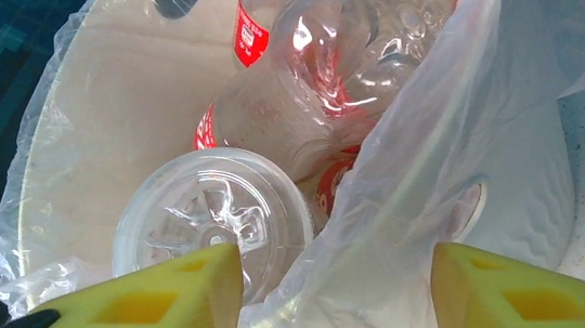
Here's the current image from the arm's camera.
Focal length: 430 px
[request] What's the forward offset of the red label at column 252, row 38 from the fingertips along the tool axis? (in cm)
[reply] roughly 17.3 centimeters
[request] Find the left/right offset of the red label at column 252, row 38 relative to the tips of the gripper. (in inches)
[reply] 1.9 inches to the left
